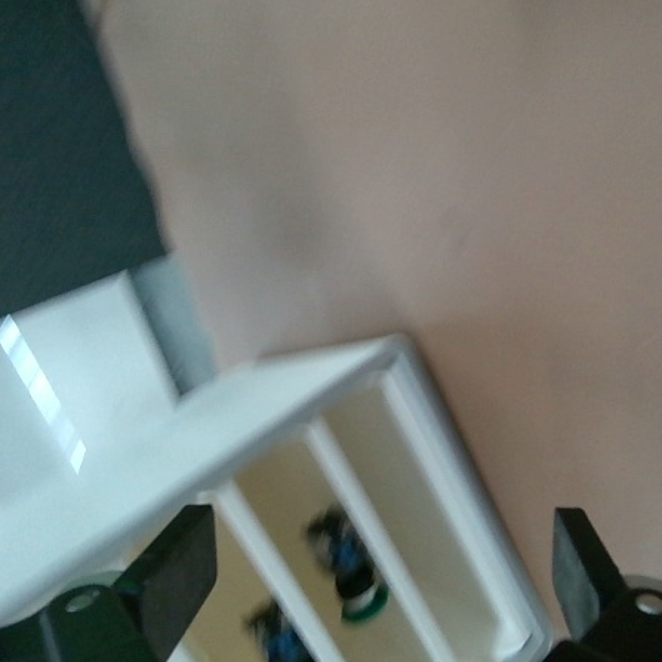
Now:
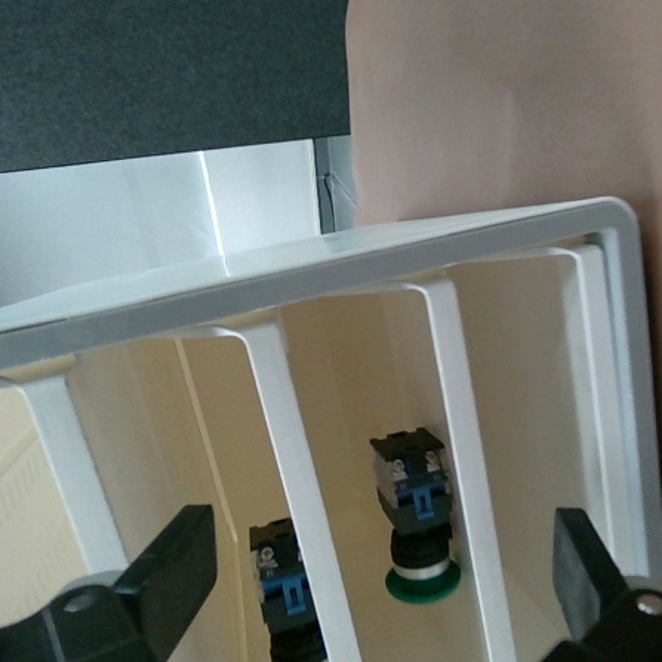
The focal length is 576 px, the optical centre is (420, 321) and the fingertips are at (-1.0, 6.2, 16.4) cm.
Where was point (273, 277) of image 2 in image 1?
[221, 461]
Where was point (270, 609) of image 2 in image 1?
out of view
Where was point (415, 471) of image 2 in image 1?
[337, 534]
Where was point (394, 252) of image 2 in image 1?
[284, 416]
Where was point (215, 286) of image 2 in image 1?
[190, 478]
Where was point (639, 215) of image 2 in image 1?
[413, 337]
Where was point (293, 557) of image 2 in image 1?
[279, 623]
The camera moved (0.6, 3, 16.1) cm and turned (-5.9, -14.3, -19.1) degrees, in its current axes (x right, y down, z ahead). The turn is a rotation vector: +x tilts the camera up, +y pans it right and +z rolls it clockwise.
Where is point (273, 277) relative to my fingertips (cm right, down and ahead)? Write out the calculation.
Same point in image 1: (221, 461)
Lens distortion: small
With the camera's turn undone = (221, 461) rotated by (5.9, 14.3, 19.1) degrees = (349, 350)
Disparity in x = 349 - 273 = 76 px
Pixels from centre = 349 - 420 = -71 px
Depth = (focal length · move right - pixels from centre · move ahead) / disparity = (576 · 0.6 - (-71) · 16.1) / 76 = (345.6 - (-1143.1)) / 76 = 1488.7 / 76 = 19.6 cm
Right of the camera = (x - centre x) · depth / focal length = (273 - 420) · 19.6 / 576 = -5.0 cm
Down from the camera = (y - centre y) · depth / focal length = (277 - 321) · 19.6 / 576 = -1.5 cm
Offset = (right, down, depth) - fingertips = (-5.0, -1.5, 19.6) - (-1.0, 6.2, 16.4) = (-4.0, -7.7, 3.2) cm
Between the fingers? no
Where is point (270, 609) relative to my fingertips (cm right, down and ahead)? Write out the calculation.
Same point in image 1: out of view, so can't triangulate
Estimated depth ≈ 25.6 cm
Right of the camera ≈ -6.8 cm
Down from the camera ≈ 12.9 cm
Offset = (right, down, depth) - fingertips = (-6.8, 12.9, 25.6) - (-1.0, 6.2, 16.4) = (-5.8, 6.7, 9.2) cm
Between the fingers? no
